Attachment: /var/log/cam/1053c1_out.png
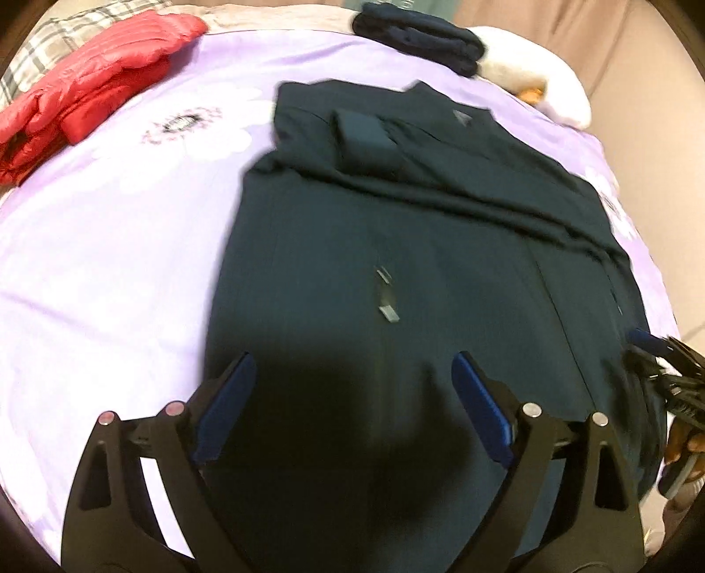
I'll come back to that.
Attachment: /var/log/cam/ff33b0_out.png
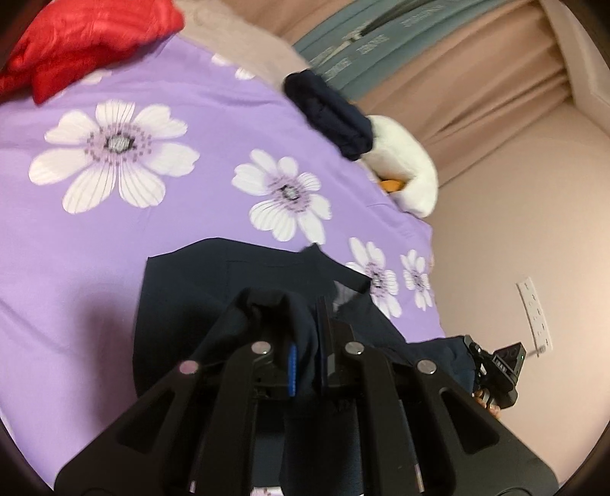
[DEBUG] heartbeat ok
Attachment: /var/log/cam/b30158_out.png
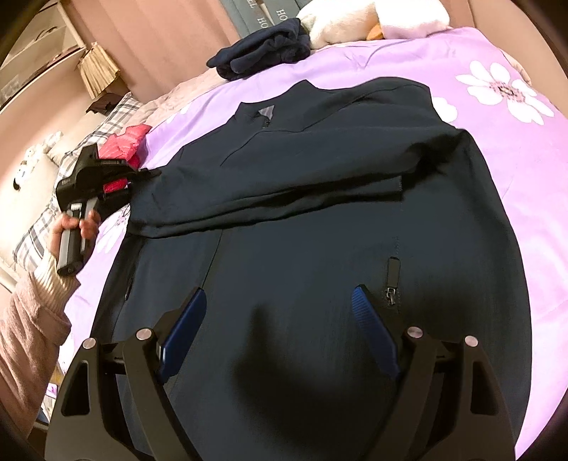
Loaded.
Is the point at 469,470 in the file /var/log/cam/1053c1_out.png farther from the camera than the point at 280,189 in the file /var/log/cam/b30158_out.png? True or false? False
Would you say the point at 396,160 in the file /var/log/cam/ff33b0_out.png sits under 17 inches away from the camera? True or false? False
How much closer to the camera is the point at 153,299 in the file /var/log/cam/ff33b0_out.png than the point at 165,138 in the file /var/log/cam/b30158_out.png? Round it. 17 inches
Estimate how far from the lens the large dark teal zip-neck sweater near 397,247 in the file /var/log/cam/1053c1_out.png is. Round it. 7 inches
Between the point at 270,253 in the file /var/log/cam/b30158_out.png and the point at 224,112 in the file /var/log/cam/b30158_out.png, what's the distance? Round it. 19 inches
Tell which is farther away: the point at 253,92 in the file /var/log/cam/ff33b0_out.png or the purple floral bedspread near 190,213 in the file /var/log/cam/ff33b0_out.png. The point at 253,92 in the file /var/log/cam/ff33b0_out.png
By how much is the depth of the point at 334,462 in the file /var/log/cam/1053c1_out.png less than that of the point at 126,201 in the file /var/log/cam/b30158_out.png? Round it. 8 inches
